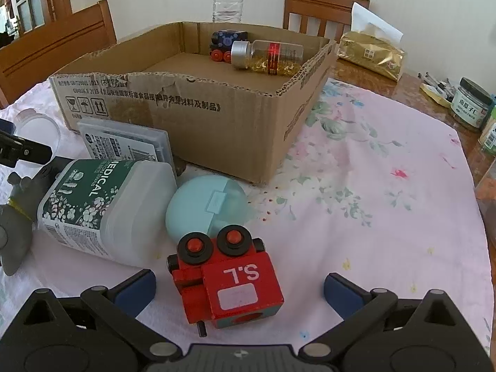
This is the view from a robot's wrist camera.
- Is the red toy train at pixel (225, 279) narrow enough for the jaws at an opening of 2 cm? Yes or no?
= no
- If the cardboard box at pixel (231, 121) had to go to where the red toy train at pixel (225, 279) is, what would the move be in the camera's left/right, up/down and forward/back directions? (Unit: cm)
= left: 0.1; down: 9.1; back: 3.6
